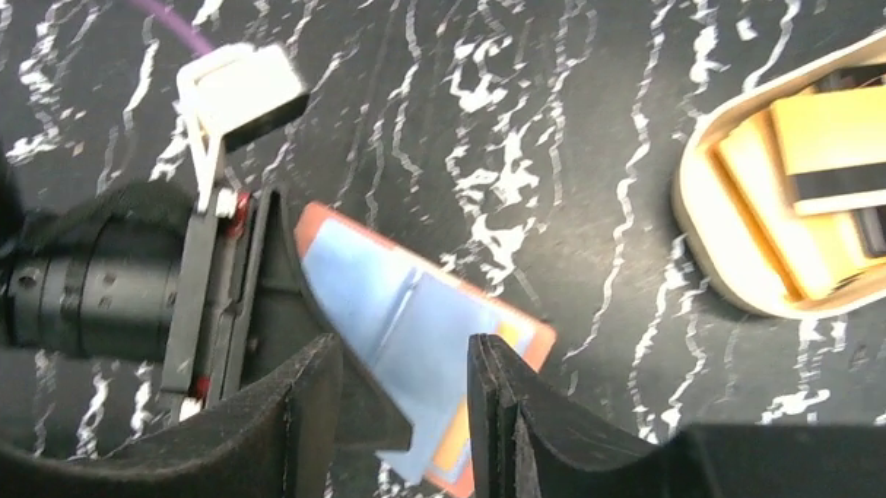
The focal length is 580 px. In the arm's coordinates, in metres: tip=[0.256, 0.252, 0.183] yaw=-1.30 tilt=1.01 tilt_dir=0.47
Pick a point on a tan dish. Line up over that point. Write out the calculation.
Tan dish: pixel (733, 253)
Spot straight below the gripper: (503, 340)
Error right in the image ~ 0.113 m
Error up in the image ~ 0.042 m
Image right, in the arm's axes = (cos(yaw), sin(yaw)) = (cos(-1.30), sin(-1.30)) = (0.267, -0.964)
Image up, in the arm's axes = (-sin(yaw), cos(yaw)) = (0.964, 0.267)
Move = error right * image right + error up * image up = 0.113 * (0.267, -0.964) + 0.042 * (0.964, 0.267) = (0.071, -0.098) m
New position = tip + move = (0.256, 0.252) + (0.071, -0.098) = (0.327, 0.154) m
Length of the move = sqrt(0.071**2 + (-0.098)**2) = 0.121 m
Lined up already (within 0.02 m)? 0.121 >= 0.02, so no
